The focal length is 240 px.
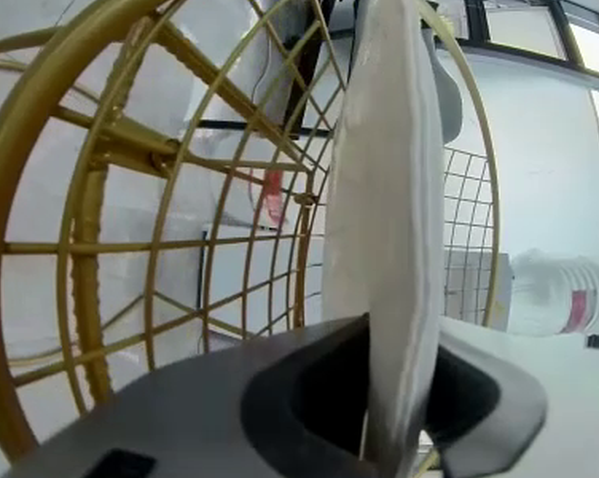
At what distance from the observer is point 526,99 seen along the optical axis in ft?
2.935

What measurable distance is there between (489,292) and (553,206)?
3.986 feet

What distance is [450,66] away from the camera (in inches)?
42.81

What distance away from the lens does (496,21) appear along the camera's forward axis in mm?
983

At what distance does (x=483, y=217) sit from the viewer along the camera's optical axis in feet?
3.335

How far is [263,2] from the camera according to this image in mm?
638

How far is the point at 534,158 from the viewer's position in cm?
89.2

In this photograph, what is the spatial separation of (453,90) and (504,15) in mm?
1678

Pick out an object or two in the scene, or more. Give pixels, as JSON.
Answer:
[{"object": "cushion", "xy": [389, 169]}]

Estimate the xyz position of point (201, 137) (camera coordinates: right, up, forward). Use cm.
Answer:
(-28.2, 26.3, 63.9)

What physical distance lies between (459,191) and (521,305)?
2.646ft

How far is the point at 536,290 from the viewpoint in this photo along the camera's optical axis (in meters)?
0.432

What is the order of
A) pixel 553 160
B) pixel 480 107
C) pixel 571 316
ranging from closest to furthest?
pixel 480 107 < pixel 571 316 < pixel 553 160

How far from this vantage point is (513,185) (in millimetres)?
950

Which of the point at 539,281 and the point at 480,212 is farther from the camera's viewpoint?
the point at 480,212

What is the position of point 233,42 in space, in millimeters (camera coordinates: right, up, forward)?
(-246, 577, 609)

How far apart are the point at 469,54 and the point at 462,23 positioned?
0.437 metres

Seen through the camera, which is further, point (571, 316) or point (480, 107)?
point (571, 316)
